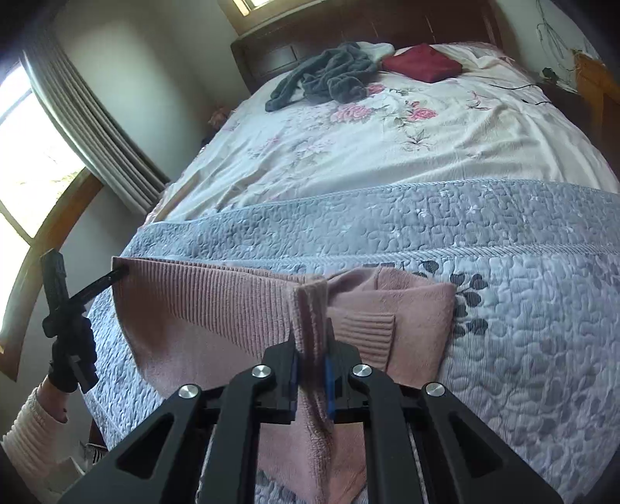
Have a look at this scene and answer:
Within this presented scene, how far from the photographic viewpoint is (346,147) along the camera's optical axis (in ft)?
1.90

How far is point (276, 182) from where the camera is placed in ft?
1.93

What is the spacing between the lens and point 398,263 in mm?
323

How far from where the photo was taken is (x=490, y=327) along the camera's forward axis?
202mm

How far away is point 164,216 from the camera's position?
805 millimetres

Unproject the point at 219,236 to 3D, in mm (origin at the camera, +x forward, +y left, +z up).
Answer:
(556, 225, 68)

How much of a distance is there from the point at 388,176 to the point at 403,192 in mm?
62

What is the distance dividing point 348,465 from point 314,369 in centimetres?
18.6

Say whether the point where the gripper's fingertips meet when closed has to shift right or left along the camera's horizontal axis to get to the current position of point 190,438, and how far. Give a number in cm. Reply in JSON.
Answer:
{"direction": "left", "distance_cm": 3.4}

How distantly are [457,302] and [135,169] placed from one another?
5.475ft

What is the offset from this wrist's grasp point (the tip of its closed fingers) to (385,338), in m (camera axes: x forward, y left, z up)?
(0.119, -0.084, -0.047)

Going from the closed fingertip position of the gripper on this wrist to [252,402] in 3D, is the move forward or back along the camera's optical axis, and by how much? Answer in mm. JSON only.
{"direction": "back", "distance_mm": 69}

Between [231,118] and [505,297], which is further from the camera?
[231,118]

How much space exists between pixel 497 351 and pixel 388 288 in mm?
163

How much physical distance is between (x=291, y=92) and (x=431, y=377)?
121.6cm

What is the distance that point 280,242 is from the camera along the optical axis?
1.588 feet

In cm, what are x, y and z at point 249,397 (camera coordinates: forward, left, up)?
(6.2, 1.8, -4.0)

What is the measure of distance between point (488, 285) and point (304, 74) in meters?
1.15

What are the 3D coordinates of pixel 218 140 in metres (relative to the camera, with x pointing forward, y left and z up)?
(1.072, 0.485, 0.655)

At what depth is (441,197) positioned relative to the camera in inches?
13.47

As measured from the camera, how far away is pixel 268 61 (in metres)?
1.22

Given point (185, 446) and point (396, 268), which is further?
point (396, 268)

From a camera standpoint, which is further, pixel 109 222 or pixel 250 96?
pixel 250 96

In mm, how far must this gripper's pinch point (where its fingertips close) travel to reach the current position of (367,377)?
60

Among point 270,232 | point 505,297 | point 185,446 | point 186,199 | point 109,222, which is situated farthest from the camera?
point 109,222

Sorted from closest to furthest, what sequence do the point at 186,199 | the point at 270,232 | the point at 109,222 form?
the point at 270,232, the point at 186,199, the point at 109,222

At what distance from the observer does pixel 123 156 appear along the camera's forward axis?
101.2cm
